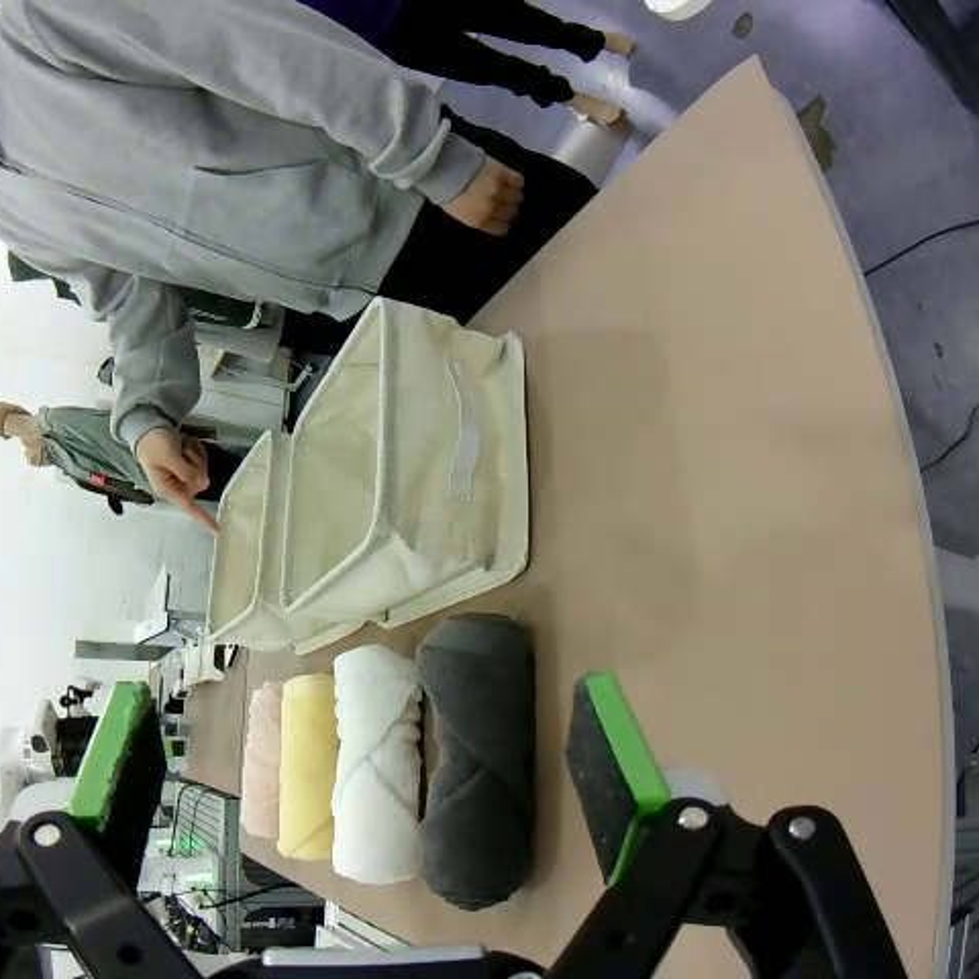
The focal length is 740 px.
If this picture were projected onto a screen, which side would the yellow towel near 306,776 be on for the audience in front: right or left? left
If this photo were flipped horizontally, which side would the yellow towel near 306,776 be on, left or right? right
